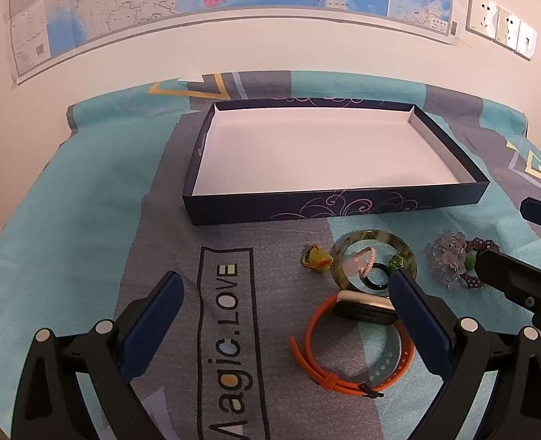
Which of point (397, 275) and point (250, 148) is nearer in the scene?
point (397, 275)

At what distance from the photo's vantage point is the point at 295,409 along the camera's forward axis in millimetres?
114

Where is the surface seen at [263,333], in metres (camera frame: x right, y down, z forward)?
(-0.005, 0.071, 0.148)

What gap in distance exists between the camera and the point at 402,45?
319 mm

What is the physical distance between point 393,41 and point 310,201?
0.354 m

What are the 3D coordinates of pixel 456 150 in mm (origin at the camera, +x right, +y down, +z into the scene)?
(224, -80, 239)

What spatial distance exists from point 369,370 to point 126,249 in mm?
201

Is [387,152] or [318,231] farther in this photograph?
[387,152]

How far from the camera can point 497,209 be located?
20.5 centimetres

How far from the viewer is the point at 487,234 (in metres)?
0.186

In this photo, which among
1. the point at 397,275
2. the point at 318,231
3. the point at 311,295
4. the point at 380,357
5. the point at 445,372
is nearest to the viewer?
the point at 445,372

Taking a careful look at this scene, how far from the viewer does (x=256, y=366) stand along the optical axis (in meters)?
0.133

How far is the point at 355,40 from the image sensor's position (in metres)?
0.321

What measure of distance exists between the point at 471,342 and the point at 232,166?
24.3 centimetres

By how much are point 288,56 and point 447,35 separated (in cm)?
30.7

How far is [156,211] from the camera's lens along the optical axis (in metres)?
0.216

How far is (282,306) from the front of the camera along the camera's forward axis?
0.525 feet

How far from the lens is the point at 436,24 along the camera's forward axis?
0.905ft

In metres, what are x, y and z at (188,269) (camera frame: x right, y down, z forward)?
(-0.060, 0.037, 0.178)

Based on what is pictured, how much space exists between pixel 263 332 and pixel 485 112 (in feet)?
1.961

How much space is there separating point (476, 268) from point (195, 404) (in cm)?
17.0

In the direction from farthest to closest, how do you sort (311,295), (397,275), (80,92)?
(80,92) → (311,295) → (397,275)

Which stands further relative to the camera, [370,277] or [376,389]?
[370,277]
